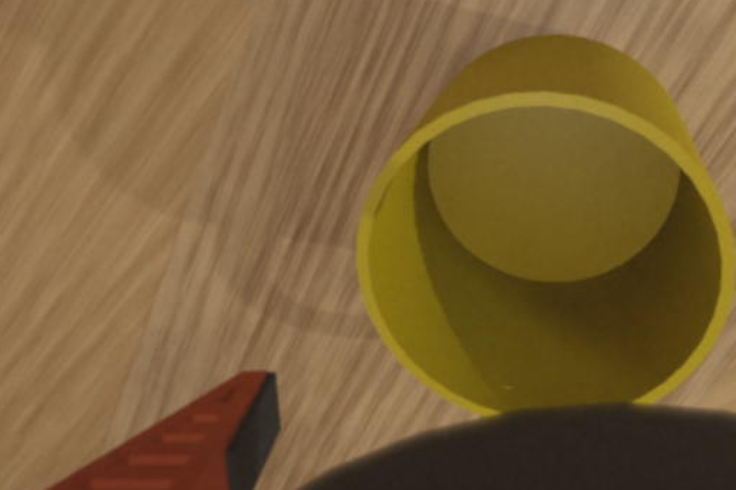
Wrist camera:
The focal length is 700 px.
gripper tip distance to the mug seen at (547, 235) = 12.5 cm.
gripper tip distance to the spot at (626, 360) = 7.9 cm.
